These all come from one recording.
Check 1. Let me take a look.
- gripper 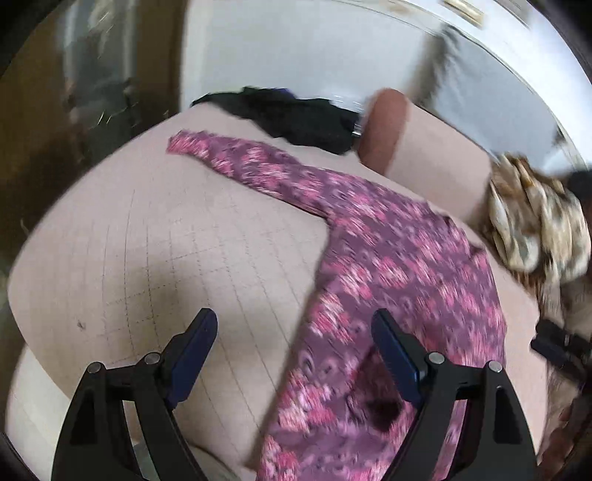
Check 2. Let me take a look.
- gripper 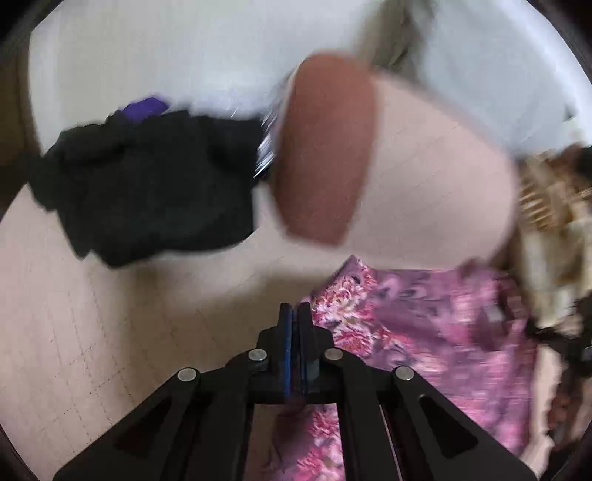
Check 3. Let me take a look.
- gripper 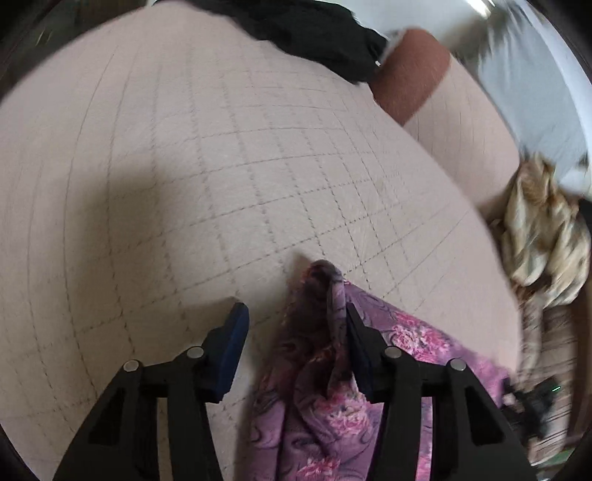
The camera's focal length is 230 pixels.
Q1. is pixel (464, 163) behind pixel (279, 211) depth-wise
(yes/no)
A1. Yes

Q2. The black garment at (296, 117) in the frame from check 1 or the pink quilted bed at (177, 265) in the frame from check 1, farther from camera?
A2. The black garment

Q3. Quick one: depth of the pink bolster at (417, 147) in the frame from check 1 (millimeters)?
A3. 489 mm

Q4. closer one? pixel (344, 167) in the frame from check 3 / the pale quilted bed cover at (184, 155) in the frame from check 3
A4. The pale quilted bed cover at (184, 155) in the frame from check 3

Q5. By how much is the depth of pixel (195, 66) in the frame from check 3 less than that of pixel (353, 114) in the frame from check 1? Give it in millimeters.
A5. 315 mm

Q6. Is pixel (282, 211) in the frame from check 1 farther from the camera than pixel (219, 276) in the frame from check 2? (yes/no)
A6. Yes

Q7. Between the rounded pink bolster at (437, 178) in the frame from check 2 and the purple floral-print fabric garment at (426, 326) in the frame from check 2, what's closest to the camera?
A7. The purple floral-print fabric garment

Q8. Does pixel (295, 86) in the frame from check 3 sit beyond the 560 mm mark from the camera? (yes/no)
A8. No

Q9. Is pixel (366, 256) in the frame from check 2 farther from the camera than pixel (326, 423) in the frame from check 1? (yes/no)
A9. Yes

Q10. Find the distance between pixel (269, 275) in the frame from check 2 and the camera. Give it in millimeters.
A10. 236 mm

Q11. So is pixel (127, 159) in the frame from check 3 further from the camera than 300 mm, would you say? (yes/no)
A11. No

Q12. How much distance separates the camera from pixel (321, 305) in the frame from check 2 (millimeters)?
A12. 161 mm

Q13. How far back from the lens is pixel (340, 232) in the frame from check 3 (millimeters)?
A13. 208 mm

